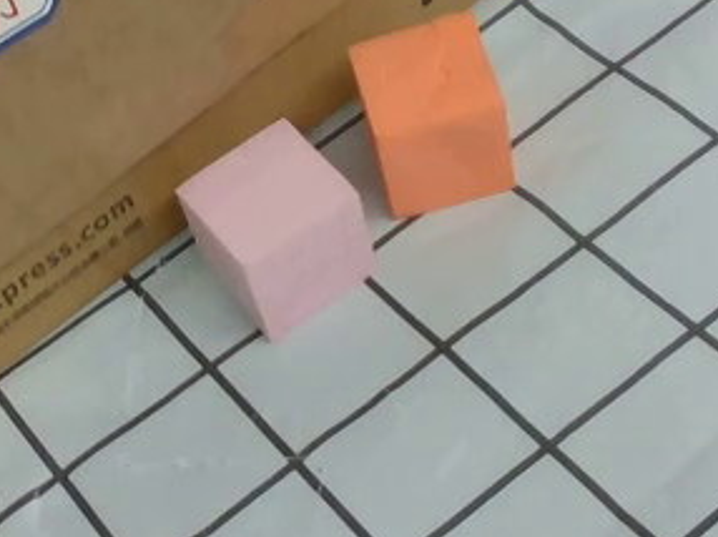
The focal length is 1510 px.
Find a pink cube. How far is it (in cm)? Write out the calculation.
Location: (277, 222)
Edges: (232, 151), (333, 301)
Apparent span = sqrt((333 - 232)^2 + (301 - 151)^2) = 181 px
True span ≈ 4.8 cm
Distance from the camera = focal length * true span / apparent span = 1510 * 4.8 / 181 = 40.0 cm
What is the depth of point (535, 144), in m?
0.423
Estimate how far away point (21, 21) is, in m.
0.347
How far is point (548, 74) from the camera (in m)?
0.437
